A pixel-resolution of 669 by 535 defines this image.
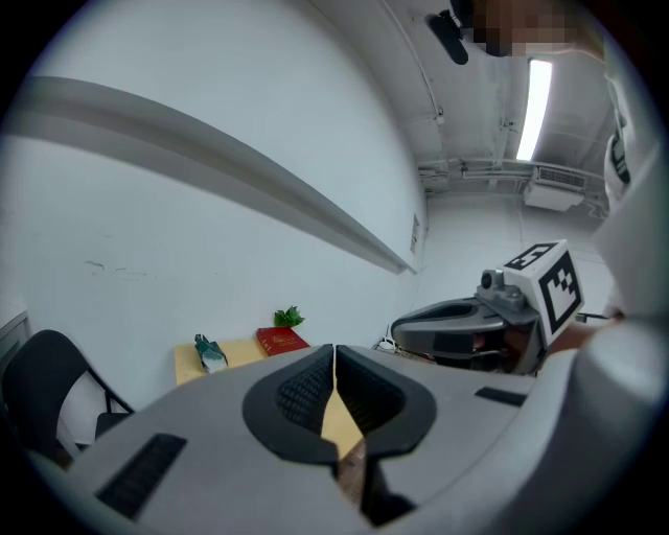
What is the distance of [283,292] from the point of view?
0.816m

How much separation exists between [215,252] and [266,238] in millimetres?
232

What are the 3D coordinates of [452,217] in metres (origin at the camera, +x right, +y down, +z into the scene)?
(2.263, -0.955, 2.579)

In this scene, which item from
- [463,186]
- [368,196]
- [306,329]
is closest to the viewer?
[306,329]

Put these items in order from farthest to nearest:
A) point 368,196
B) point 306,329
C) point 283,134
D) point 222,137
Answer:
point 368,196, point 306,329, point 283,134, point 222,137

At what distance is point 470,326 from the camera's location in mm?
102

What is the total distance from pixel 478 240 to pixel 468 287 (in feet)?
2.848

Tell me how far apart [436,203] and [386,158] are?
2.270 meters

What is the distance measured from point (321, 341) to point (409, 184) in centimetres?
211.5

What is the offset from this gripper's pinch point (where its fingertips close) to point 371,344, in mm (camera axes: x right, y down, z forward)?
(458, 945, 1773)

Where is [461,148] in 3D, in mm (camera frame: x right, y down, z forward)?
(1762, -1655, 1536)

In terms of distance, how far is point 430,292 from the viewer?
2.593 metres

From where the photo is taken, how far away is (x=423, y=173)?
2.310 metres

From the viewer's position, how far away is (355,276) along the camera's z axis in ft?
4.424

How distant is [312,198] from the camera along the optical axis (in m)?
0.771

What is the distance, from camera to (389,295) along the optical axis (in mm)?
2085

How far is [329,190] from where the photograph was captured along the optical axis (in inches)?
29.80

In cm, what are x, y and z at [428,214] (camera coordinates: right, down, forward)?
(191.0, -108.0, 289.2)

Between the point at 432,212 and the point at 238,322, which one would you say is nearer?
the point at 238,322

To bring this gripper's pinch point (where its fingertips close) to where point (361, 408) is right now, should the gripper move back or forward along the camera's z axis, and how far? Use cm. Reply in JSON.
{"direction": "back", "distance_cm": 3.8}

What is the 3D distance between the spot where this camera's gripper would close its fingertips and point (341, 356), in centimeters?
1.6

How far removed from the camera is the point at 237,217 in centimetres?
58.5

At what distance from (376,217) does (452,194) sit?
106.06 inches

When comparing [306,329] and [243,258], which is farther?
[306,329]

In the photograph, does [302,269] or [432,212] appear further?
[432,212]

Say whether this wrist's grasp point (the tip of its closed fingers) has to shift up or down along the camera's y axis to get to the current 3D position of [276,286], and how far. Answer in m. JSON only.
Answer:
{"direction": "down", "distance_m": 0.049}

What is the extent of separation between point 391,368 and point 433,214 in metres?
3.571
